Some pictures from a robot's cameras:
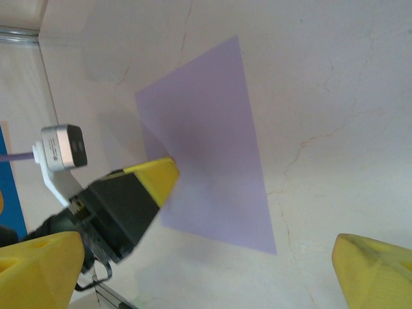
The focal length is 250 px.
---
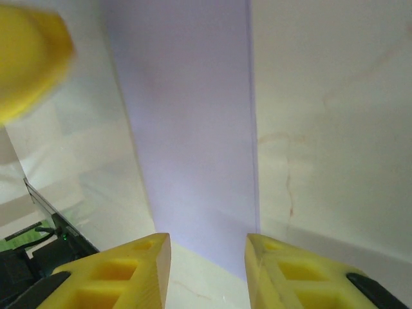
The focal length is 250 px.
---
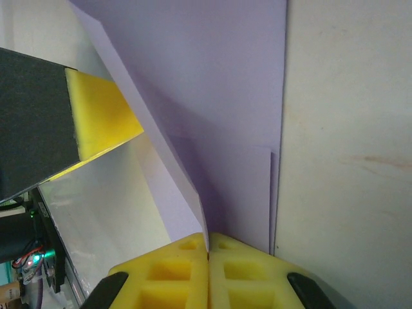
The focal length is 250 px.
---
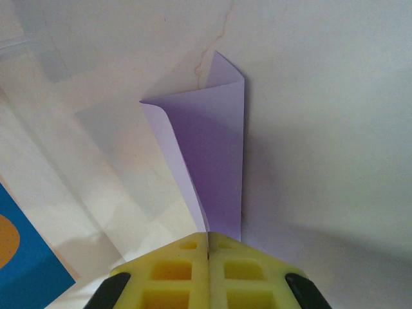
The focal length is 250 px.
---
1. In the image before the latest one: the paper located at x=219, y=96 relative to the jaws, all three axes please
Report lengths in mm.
Right by 3 millimetres; up by 51 millimetres; forward by 17 millimetres.
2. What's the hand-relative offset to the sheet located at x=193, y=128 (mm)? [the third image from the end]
Left by 8 millimetres; up by 23 millimetres; forward by 58 millimetres.
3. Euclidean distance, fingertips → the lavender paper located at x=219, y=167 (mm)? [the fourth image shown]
34 millimetres.
